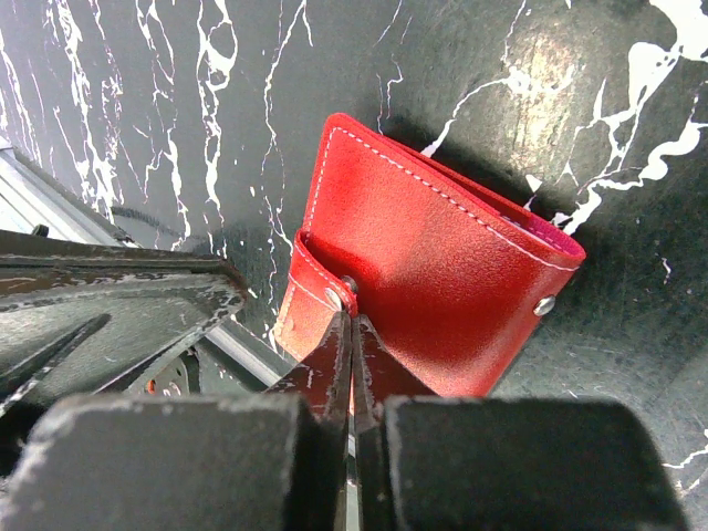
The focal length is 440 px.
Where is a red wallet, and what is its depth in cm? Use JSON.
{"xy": [454, 270], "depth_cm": 11.8}
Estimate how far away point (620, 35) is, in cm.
9.1
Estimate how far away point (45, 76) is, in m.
0.29
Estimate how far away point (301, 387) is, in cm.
8.5
